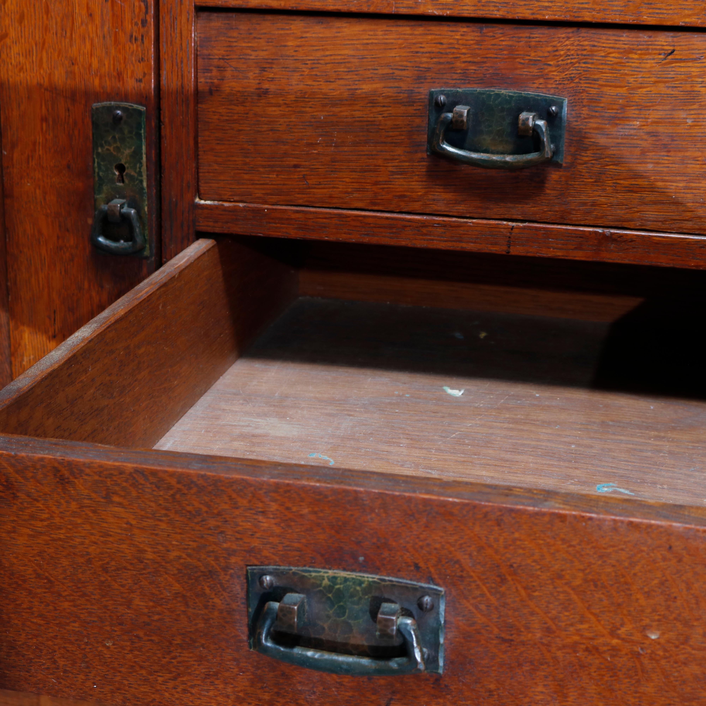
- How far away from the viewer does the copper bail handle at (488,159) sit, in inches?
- Approximately 34.8 inches.
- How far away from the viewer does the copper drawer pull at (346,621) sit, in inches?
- Approximately 26.2 inches.
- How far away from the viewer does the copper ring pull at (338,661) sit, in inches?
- Approximately 26.2 inches.
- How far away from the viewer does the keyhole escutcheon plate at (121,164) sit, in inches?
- Approximately 38.4 inches.
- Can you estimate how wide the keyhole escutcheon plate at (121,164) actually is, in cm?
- 4.0 centimetres or so.
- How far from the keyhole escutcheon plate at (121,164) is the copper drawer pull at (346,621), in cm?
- I get 45.3 centimetres.
